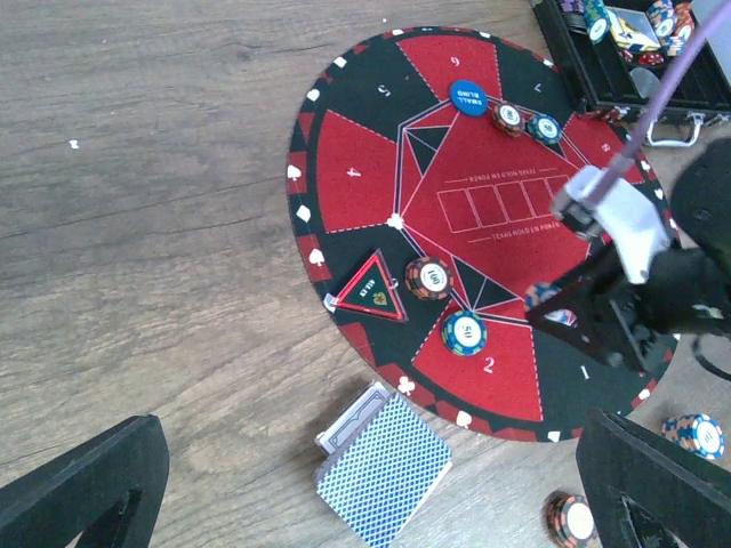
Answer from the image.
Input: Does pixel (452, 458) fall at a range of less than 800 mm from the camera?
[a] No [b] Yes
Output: b
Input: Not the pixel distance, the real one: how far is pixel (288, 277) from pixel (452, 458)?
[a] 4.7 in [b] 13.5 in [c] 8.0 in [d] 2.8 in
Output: c
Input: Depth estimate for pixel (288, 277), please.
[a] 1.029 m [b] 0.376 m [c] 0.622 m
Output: b
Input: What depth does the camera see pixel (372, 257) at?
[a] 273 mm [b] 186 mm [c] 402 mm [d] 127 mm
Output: c
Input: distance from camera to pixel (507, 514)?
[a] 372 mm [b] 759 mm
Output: a
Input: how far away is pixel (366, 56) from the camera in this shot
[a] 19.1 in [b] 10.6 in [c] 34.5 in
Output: a
